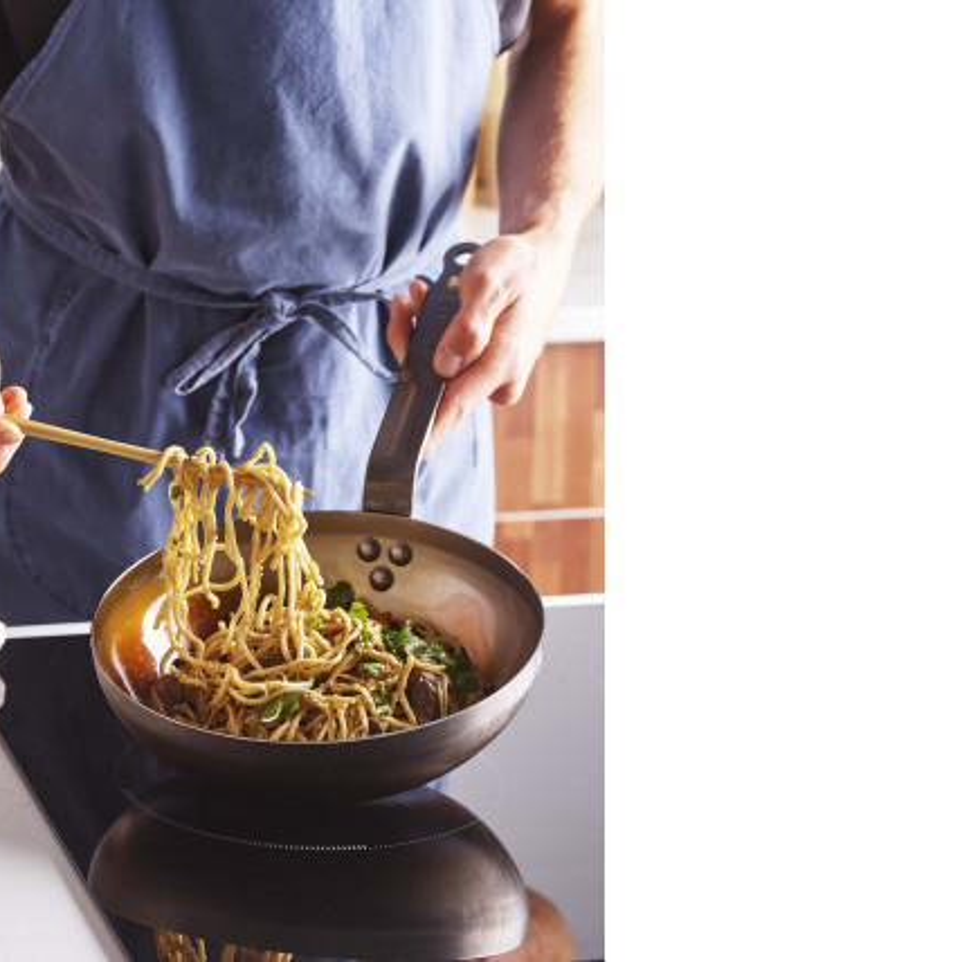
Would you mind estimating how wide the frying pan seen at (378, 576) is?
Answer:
0.23 m
